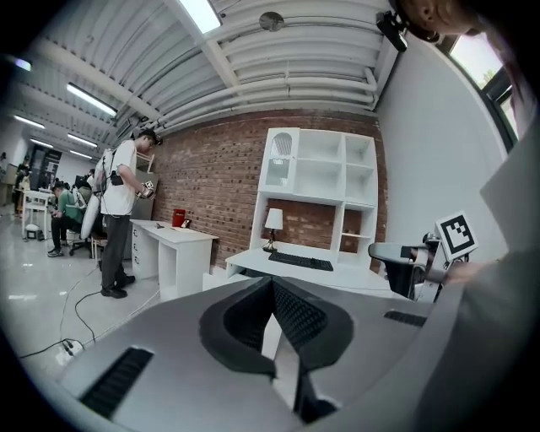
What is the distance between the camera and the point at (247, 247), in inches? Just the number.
55.4
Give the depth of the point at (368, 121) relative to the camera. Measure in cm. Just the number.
117.4
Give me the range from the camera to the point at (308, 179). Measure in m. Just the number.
1.227
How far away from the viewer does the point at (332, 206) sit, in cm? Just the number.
122.7
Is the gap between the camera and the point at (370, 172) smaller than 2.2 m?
yes
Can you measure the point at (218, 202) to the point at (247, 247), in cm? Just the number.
67.5
